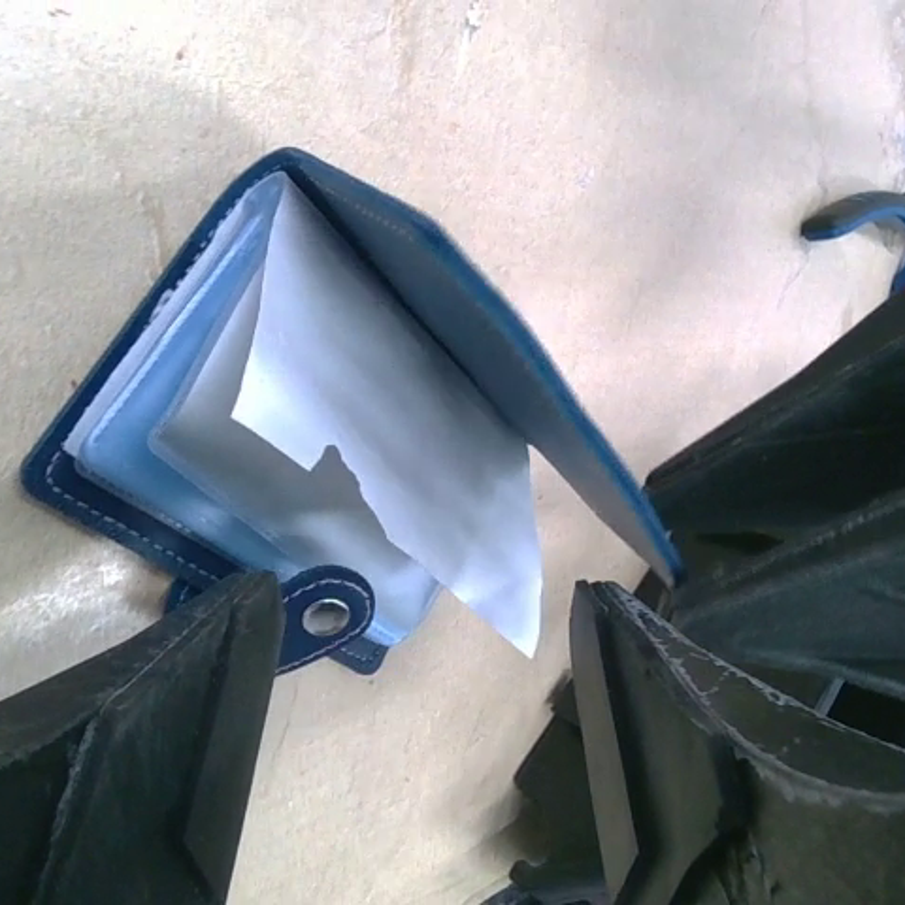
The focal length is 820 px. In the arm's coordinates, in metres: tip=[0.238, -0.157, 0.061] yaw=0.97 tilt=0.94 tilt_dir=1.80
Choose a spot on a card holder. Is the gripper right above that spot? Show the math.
Card holder: pixel (106, 470)
Where the gripper would land: (308, 541)
Offset right in the image ≈ -0.039 m
Offset up in the image ≈ 0.019 m
Image right, in the arm's axes = (cos(yaw), sin(yaw)) = (cos(0.97), sin(0.97)) = (0.565, 0.825)
Image up, in the arm's axes = (-sin(yaw), cos(yaw)) = (-0.825, 0.565)
Move = offset right × image right + offset up × image up = -0.039 × (0.565, 0.825) + 0.019 × (-0.825, 0.565) = (-0.038, -0.021) m
New position = tip + move = (0.238, -0.157) + (-0.038, -0.021) = (0.200, -0.178) m
Distance to move = √((-0.038)² + (-0.021)²) = 0.043 m
Lined up (within 0.02 m)? 0.043 ≥ 0.02, so no
